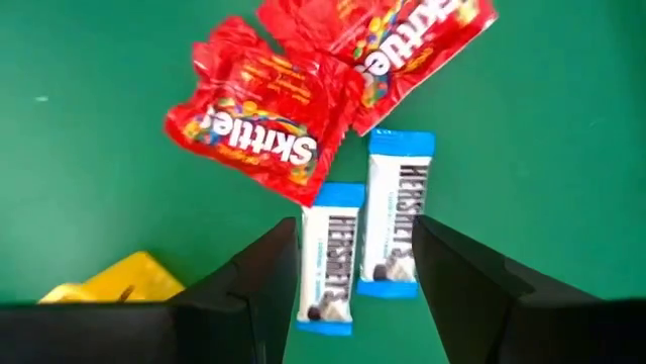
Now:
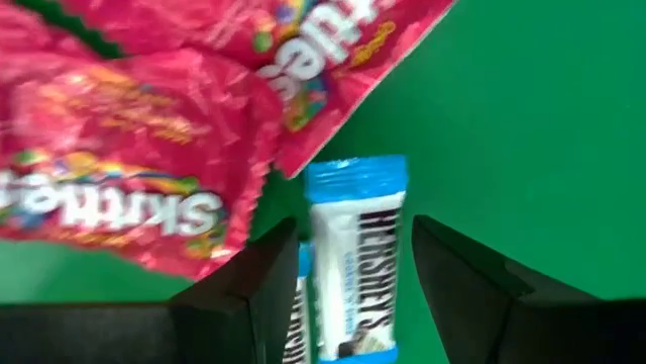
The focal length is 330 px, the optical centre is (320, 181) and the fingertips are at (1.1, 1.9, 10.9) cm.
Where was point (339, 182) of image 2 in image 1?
[390, 142]
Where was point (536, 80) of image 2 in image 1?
[526, 94]
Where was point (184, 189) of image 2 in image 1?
[297, 132]
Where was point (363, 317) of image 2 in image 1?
[396, 246]
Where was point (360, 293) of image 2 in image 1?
[395, 225]
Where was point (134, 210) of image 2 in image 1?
[268, 141]
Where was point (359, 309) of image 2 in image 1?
[393, 239]
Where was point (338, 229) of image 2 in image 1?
[386, 173]
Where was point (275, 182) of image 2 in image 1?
[349, 138]
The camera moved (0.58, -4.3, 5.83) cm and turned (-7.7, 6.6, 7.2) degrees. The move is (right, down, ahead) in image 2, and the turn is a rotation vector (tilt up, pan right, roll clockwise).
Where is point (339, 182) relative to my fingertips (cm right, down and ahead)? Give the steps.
In image 1: (390, 142)
Lens distortion: small
Without the rotation = (390, 142) rotated by (7.7, -6.6, -7.2) degrees = (344, 91)
Shift in y = 91 − 182 = -91 px
Pixels from centre = 91 − 181 = -90 px
Depth = (focal length × move down − pixels from centre × move ahead) ÷ shift = (330 × (-4.3) − (-90) × 5.83) ÷ (-91) = (-1419 − (-524.7)) ÷ (-91) = -894.3 ÷ (-91) = 9.8 cm
Right of the camera = (x − centre x) × depth ÷ focal length = (339 − 320) × 9.8 ÷ 330 = 0.6 cm
Down from the camera = (y − centre y) × depth ÷ focal length = (182 − 181) × 9.8 ÷ 330 = 0.0 cm
Offset = (right, down, depth) − fingertips = (0.6, 0.0, 9.8) − (1.1, 1.9, 10.9) = (-0.5, -1.9, -1.1) cm
If I closed now, would that point be between the fingertips? no
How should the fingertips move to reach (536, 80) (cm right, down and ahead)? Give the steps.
In image 1: (526, 94)
Lens distortion: small
Without the rotation = (526, 94) rotated by (7.7, -6.6, -7.2) degrees = (470, 29)
Shift in x = 470 − 536 = -66 px
Pixels from centre = 470 − 320 = 150 px
Depth = (focal length × move right − pixels from centre × move ahead) ÷ shift = (330 × 0.58 − 150 × 5.83) ÷ (-66) = (191.4 − 874.5) ÷ (-66) = -683.1 ÷ (-66) = 10.3 cm
Right of the camera = (x − centre x) × depth ÷ focal length = (536 − 320) × 10.3 ÷ 330 = 6.7 cm
Down from the camera = (y − centre y) × depth ÷ focal length = (80 − 181) × 10.3 ÷ 330 = -3.2 cm
Offset = (right, down, depth) − fingertips = (6.7, -3.2, 10.3) − (1.1, 1.9, 10.9) = (5.6, -5.1, -0.6) cm
If I closed now, would that point be between the fingertips? no
